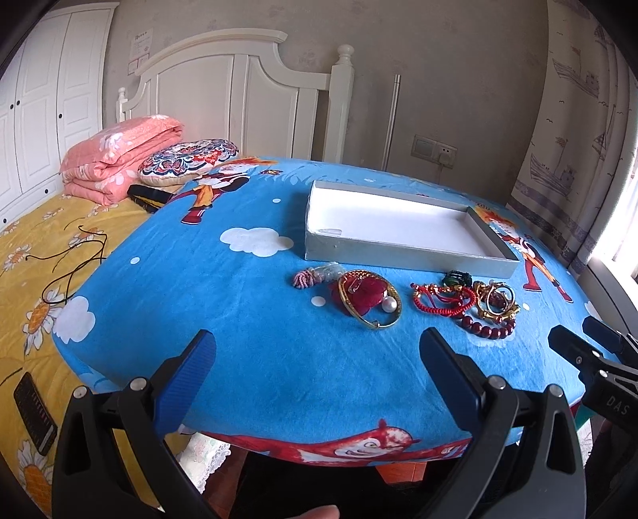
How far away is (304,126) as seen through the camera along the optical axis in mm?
858

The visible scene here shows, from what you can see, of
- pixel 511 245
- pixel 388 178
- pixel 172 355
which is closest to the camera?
pixel 172 355

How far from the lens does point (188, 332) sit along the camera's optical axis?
172 mm

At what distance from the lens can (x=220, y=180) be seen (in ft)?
1.393

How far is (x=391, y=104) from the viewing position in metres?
0.689

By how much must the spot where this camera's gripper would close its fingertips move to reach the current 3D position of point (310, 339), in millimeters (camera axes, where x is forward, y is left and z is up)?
(53, 5, -24)

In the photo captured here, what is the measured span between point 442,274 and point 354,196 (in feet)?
0.627

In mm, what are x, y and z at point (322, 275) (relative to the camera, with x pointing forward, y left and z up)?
(229, -4, -12)

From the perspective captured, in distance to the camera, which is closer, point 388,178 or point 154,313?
point 154,313

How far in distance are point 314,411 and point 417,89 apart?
3.256 ft

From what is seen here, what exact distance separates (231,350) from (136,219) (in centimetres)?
73.8

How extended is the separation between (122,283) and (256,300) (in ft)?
0.505

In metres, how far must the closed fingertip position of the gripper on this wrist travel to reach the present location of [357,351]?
0.065

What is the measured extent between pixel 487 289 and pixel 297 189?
0.337 metres

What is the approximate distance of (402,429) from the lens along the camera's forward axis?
0.129 m

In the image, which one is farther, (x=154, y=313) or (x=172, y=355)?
(x=154, y=313)

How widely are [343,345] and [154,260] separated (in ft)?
0.727

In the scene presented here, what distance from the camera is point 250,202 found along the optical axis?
367 mm

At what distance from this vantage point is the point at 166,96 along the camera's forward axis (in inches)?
35.86

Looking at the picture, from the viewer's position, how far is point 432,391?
0.493 feet

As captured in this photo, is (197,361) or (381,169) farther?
(381,169)

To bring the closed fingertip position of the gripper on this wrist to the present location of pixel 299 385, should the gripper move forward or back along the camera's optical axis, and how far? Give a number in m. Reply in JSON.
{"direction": "forward", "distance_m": 0.021}

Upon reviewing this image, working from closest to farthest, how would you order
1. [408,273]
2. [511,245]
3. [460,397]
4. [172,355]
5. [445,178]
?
[460,397], [172,355], [408,273], [511,245], [445,178]

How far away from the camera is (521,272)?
0.294 m

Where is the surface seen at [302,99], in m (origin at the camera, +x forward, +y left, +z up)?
(0.795, 0.059, 0.628)

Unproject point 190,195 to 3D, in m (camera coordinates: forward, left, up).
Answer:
(0.372, 0.219, 0.115)

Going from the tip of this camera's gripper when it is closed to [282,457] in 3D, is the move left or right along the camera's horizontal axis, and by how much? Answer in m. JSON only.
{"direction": "left", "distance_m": 0.023}
